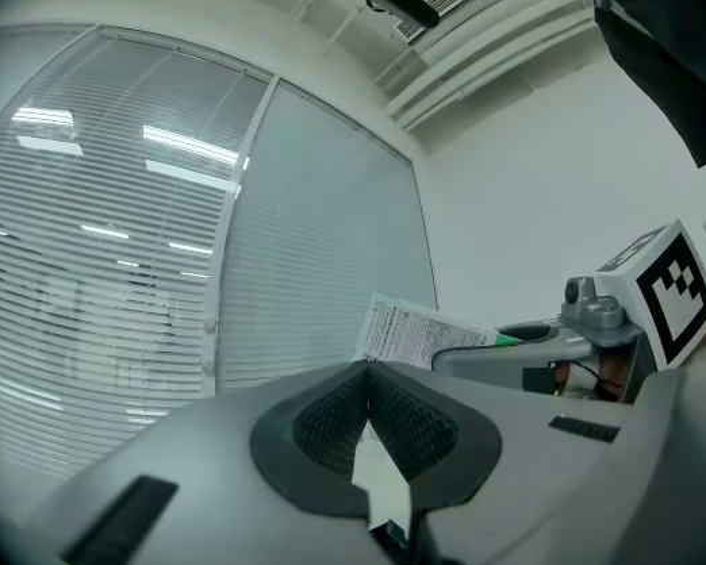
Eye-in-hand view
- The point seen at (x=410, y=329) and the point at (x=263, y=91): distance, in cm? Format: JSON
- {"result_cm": 109.3}
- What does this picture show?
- A wide-angle view over a grey gripper with black textured fingers, with a printed white item and a black-and-white marker cube nearby, in a white room with glass panels and blinds.
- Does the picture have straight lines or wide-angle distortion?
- Wide-angle, fisheye-like distortion
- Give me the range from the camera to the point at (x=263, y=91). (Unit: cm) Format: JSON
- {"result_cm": 64.1}
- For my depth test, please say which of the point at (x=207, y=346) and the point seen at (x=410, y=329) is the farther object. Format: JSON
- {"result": "point at (x=207, y=346)"}
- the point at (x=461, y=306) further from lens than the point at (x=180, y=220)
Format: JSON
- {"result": true}
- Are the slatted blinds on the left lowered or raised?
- Lowered
